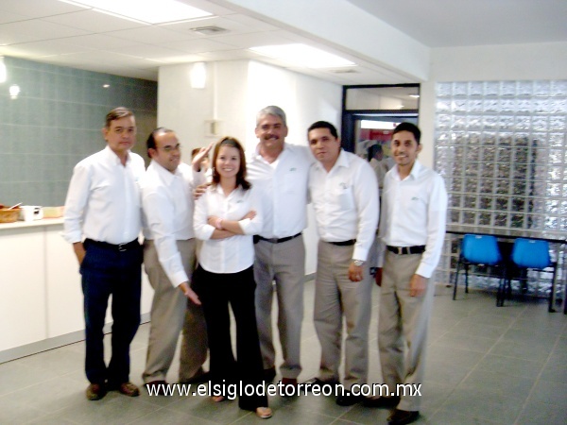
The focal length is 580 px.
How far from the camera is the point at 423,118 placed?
7.00 m

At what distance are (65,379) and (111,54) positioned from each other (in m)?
3.25

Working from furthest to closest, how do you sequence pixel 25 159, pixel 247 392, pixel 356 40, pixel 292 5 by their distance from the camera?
pixel 25 159, pixel 356 40, pixel 292 5, pixel 247 392

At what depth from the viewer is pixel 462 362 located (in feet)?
14.3

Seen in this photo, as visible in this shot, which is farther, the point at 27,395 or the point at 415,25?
the point at 415,25

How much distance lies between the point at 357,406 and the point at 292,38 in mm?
2834

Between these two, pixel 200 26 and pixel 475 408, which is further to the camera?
pixel 200 26

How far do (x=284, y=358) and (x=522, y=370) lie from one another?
1.85m

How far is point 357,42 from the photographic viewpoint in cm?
516

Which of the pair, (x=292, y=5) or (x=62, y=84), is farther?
(x=62, y=84)

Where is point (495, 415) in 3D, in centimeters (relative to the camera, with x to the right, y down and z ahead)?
(126, 121, 343)

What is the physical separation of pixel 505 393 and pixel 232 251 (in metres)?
2.06

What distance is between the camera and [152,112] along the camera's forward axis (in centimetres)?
784

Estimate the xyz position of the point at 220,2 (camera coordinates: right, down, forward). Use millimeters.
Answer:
(-383, -1283, 3512)

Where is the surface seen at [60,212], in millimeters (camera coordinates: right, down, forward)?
(-1788, -4, 4625)

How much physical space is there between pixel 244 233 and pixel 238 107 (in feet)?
9.46

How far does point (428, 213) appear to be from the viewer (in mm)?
3211

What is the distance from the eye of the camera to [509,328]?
17.5 feet

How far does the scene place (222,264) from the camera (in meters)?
3.22

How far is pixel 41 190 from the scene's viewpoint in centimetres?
663

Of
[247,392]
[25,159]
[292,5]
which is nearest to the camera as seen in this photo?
[247,392]

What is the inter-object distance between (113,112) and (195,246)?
923 mm

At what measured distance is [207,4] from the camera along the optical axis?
142 inches
